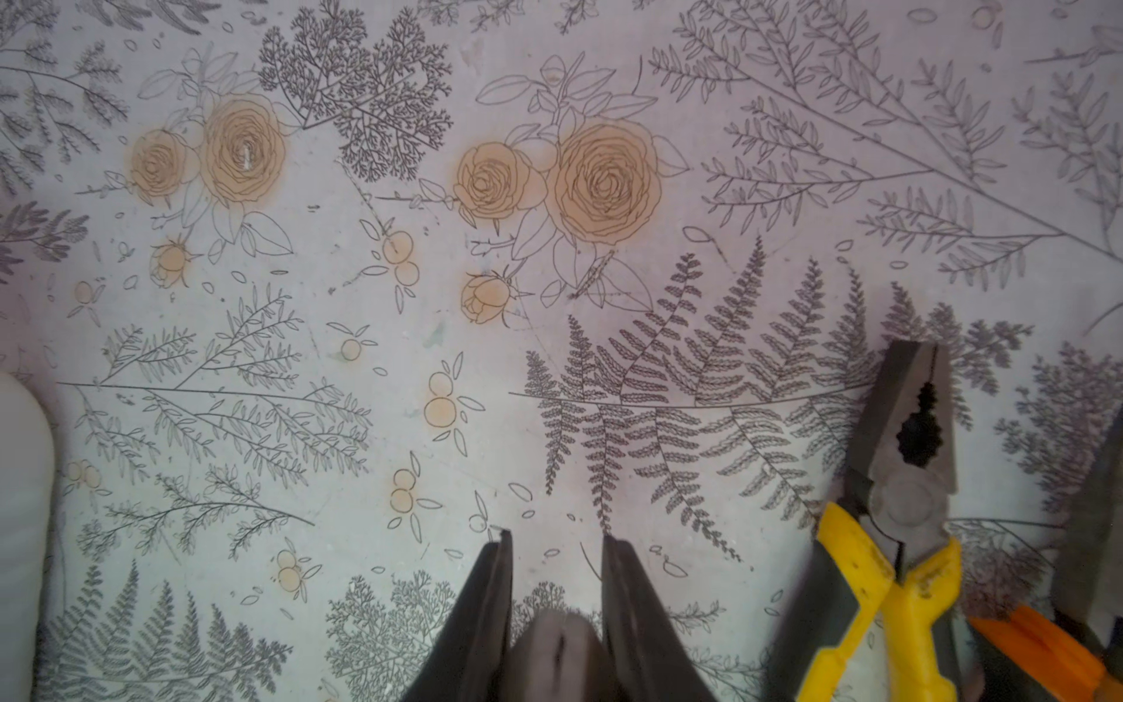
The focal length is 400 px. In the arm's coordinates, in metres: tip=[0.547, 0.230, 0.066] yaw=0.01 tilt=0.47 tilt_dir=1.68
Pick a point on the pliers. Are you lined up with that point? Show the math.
Pliers: at (886, 566)
Going straight down, the gripper lands at: (562, 495)
Error right in the image: about 0.095 m
Error up in the image: about -0.009 m
Image right, in the arm's axes = (cos(yaw), sin(yaw)) = (cos(0.01), sin(0.01)) = (1.000, 0.010)
Image up, in the arm's axes = (-sin(yaw), cos(yaw)) = (-0.010, 1.000)
Move = error right * image right + error up * image up = 0.095 * (1.000, 0.010) + (-0.009) * (-0.010, 1.000) = (0.095, -0.008) m
Target = tip + move = (0.547, 0.230) + (0.095, -0.008) = (0.642, 0.222) m
Distance to move = sqrt(0.095^2 + (-0.008)^2) = 0.095 m
Lined up (within 0.02 m)? 0.095 >= 0.02, so no
